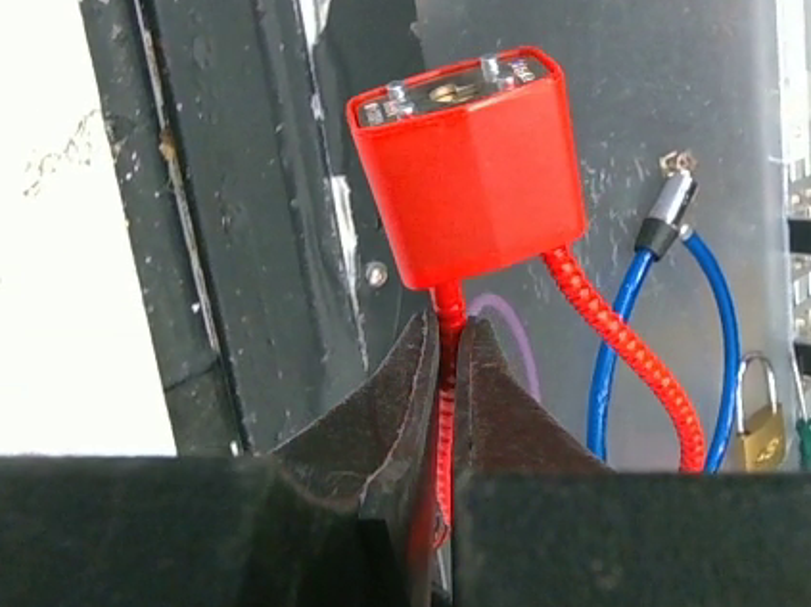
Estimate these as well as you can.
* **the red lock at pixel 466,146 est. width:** 3.2cm
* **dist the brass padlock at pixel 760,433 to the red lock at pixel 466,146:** 58.5cm
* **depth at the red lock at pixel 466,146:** 11.2cm
